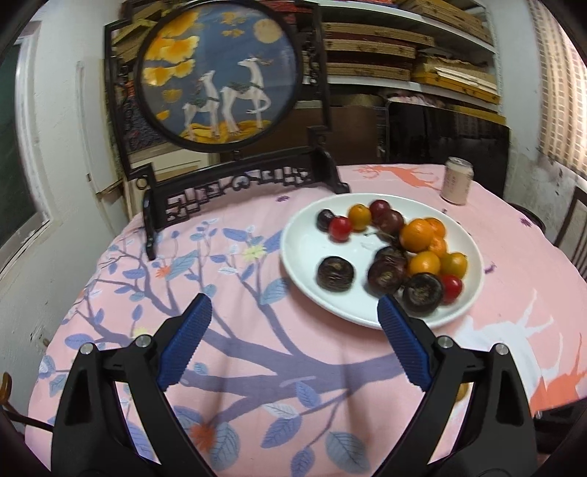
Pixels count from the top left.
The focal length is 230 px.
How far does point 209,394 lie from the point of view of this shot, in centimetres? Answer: 14 cm
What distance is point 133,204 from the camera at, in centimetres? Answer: 110 cm
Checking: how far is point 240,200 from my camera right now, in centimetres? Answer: 45 cm
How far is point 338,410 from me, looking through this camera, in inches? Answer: 5 in
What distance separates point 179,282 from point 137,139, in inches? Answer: 53 in
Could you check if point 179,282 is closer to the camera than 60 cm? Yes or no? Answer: Yes
